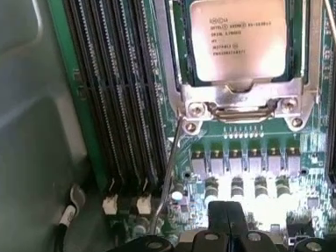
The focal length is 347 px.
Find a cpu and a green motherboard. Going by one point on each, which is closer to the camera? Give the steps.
Cpu: at (237, 38), depth ≈ 15.7 cm
Green motherboard: at (269, 146), depth ≈ 18.8 cm
Compare the depths: 15.7 < 18.8
Closer to the camera: cpu
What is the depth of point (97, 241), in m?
0.21
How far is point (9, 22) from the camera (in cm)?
14.3
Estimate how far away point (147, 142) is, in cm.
19.3
